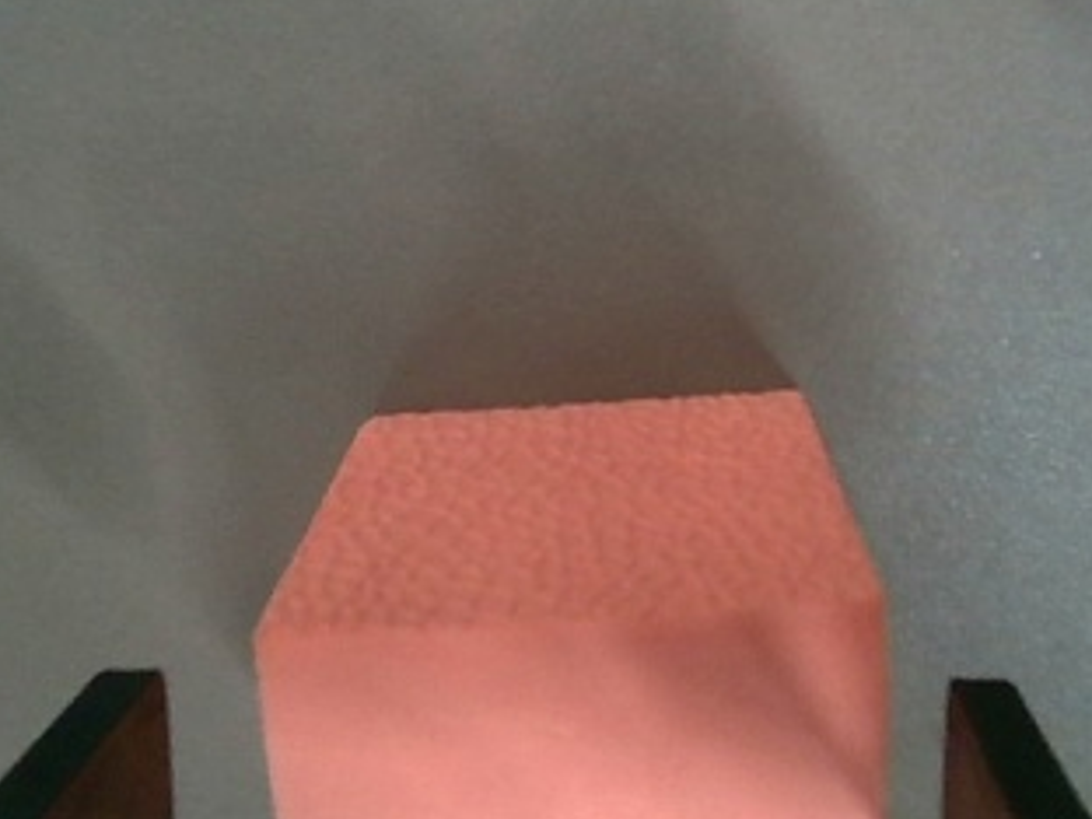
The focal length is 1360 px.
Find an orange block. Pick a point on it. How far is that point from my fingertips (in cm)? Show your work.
Where the fingertips would meet: at (555, 759), depth ~ 16.4 cm
Orange block: at (579, 761), depth ~ 13.1 cm
Forward = object depth - fingertip depth = 13.1 - 16.4 = -3.3 cm
Right of the fingertips ~ 0.4 cm
Down from the fingertips ~ -1.2 cm
Total distance = sqrt(forward**2 + right**2 + down**2) = sqrt((-3.3)**2 + 0.4**2 + (-1.2)**2) = 3.5 cm
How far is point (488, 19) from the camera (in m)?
0.173
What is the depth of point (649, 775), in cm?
13.1
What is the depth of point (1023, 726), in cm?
14.0
